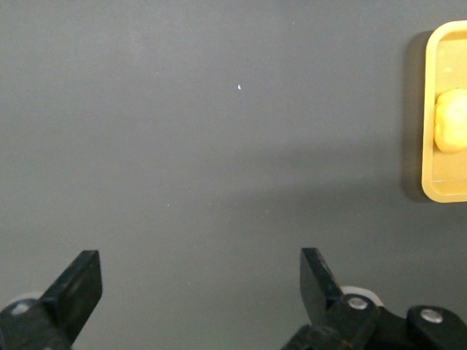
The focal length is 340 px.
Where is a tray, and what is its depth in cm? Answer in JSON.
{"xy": [463, 50], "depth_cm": 49.6}
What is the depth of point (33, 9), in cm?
50.1
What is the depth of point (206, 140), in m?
0.532
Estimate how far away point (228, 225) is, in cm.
55.8
